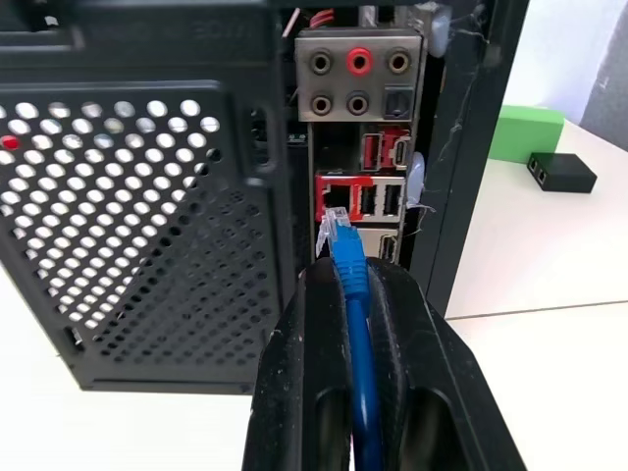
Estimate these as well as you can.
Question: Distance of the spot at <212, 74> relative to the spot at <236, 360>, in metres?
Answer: 0.141

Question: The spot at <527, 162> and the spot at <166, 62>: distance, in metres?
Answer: 0.450

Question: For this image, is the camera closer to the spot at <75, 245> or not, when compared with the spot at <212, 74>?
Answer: no

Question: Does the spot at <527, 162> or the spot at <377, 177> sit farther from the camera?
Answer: spot at <527, 162>

